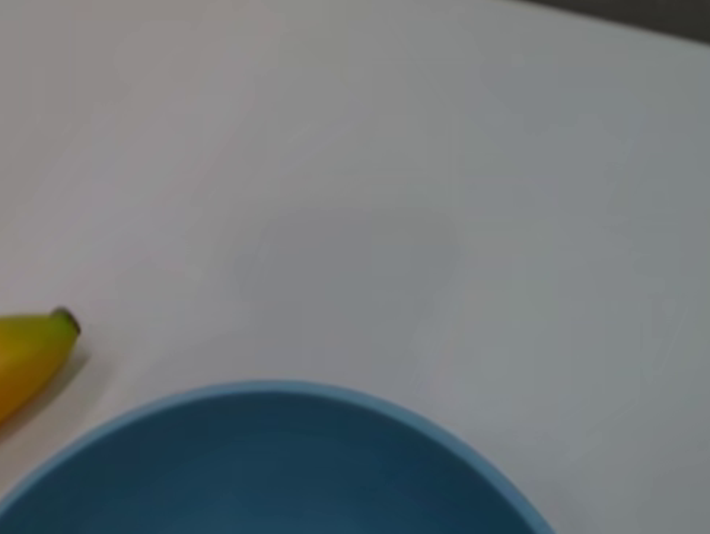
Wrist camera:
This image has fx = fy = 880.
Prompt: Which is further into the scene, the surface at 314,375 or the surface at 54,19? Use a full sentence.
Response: Between the surface at 314,375 and the surface at 54,19, the greater distance from the camera belongs to the surface at 54,19.

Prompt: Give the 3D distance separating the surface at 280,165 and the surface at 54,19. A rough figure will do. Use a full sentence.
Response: The distance separating the surface at 280,165 and the surface at 54,19 is roughly 17 centimeters.

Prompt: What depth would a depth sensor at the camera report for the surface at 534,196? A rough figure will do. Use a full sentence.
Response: In camera coordinates, the surface at 534,196 has a depth of 40 centimeters.

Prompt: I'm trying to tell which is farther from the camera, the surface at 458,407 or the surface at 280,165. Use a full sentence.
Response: Between the surface at 458,407 and the surface at 280,165, the object deeper in the scene is the surface at 280,165.

